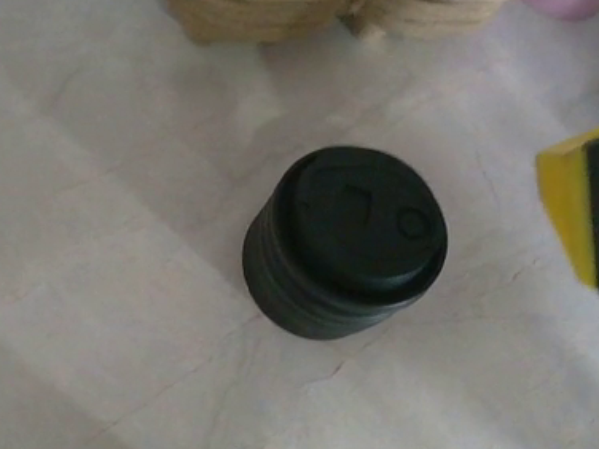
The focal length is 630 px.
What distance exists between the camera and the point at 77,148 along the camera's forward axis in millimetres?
343

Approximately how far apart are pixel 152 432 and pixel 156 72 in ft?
0.682

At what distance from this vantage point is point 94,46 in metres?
0.368

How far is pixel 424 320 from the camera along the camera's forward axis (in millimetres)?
379

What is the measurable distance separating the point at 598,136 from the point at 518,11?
38.0 centimetres

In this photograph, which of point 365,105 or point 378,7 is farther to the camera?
point 365,105

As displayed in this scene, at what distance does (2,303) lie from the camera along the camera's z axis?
30.3 centimetres

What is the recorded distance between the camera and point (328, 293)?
0.287 m

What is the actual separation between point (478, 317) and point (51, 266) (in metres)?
0.254

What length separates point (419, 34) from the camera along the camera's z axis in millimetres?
395

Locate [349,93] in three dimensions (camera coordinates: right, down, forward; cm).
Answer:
(3.1, -8.3, 41.6)

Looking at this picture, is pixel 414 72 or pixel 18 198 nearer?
pixel 18 198

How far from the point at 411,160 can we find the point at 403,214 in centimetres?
11.9

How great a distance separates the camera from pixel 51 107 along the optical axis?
1.137 feet

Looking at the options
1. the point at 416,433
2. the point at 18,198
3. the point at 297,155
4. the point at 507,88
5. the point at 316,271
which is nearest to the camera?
the point at 316,271

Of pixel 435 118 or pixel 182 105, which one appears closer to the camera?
pixel 182 105

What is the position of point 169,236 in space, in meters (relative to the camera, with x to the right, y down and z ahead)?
(-0.072, 0.007, 0.344)

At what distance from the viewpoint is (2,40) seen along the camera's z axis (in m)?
0.350

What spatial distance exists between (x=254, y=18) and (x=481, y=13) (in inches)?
5.60

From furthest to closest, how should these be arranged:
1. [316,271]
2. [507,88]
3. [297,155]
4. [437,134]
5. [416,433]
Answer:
[507,88] → [437,134] → [297,155] → [416,433] → [316,271]

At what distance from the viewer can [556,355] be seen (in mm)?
402

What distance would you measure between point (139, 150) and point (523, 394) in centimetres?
27.2

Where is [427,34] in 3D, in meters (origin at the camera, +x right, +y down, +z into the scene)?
(0.076, -0.114, 0.397)
